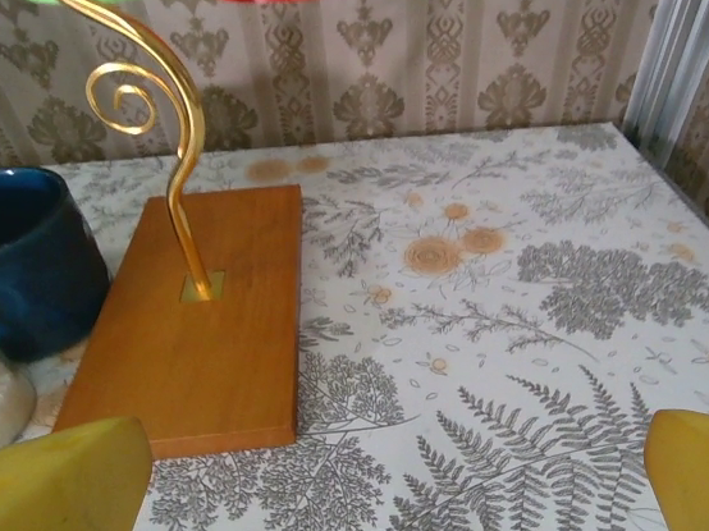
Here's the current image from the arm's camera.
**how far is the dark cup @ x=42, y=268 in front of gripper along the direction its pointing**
approximately 17.2cm

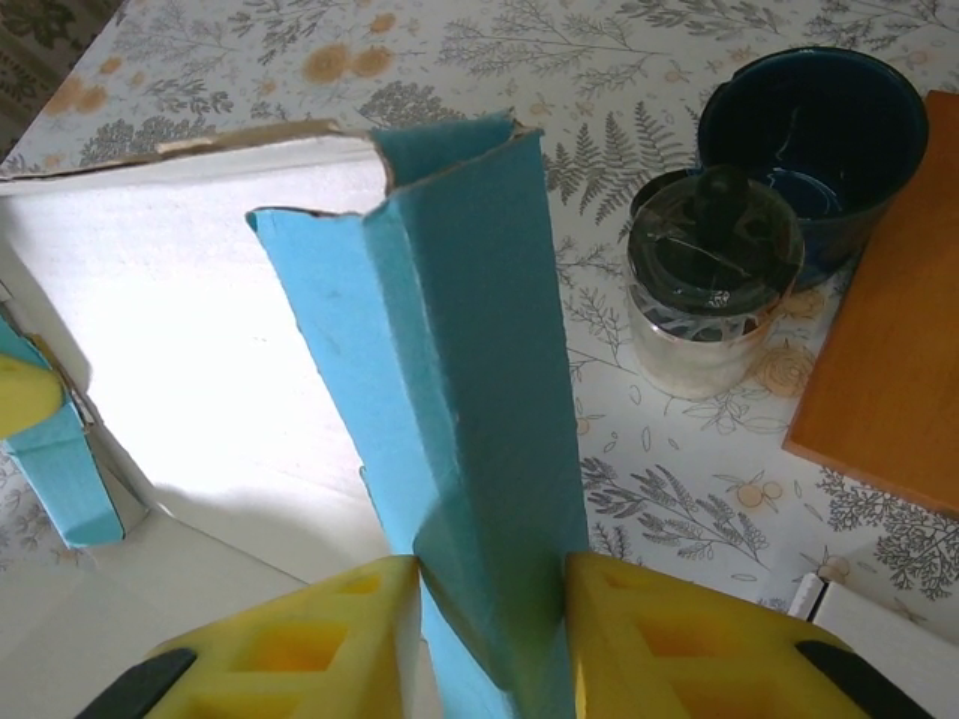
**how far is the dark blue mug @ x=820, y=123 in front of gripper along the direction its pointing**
approximately 22.6cm

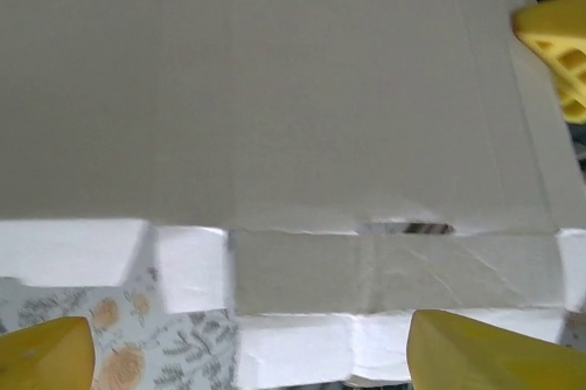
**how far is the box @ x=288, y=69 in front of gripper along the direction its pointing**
approximately 10.6cm

